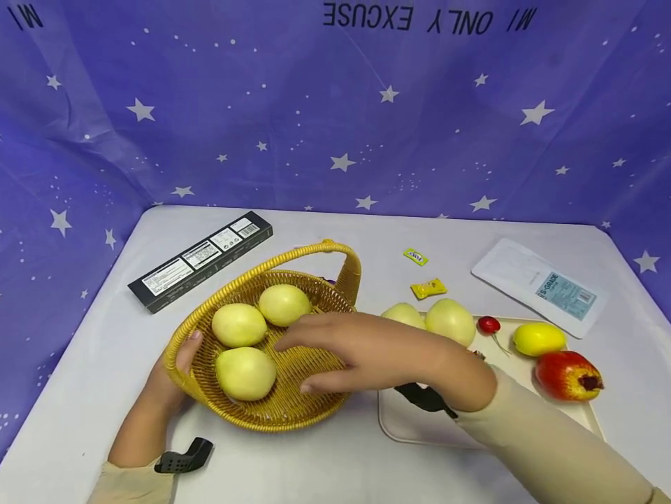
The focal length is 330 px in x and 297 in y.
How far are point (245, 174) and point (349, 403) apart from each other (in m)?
0.488

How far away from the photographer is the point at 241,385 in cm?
41.8

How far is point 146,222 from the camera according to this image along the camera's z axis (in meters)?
0.688

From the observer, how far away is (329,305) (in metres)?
0.548

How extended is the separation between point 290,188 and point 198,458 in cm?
51.8

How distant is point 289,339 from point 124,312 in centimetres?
37.1

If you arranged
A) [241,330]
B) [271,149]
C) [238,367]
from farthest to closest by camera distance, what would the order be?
[271,149]
[241,330]
[238,367]

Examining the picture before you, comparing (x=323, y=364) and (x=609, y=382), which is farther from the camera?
(x=609, y=382)

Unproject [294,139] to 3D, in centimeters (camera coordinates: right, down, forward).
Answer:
(-7.2, -22.1, 57.6)

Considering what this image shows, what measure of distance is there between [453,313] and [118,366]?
1.716 ft

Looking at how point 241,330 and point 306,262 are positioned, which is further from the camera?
point 306,262

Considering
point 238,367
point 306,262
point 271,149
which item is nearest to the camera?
point 238,367

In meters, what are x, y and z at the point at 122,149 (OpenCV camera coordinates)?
(-0.380, -0.202, 0.560)

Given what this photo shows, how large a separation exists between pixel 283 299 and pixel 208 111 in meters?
0.355

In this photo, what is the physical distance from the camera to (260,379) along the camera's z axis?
428 millimetres

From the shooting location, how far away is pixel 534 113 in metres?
0.549

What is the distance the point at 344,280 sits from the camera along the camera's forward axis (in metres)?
0.464

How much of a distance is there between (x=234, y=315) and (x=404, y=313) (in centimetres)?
26.2

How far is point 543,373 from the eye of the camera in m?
0.500

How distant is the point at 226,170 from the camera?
634mm

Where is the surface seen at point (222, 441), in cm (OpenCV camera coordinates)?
(-15.5, 28.9, 43.8)

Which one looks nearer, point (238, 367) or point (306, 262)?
point (238, 367)

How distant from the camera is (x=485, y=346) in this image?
0.562 m
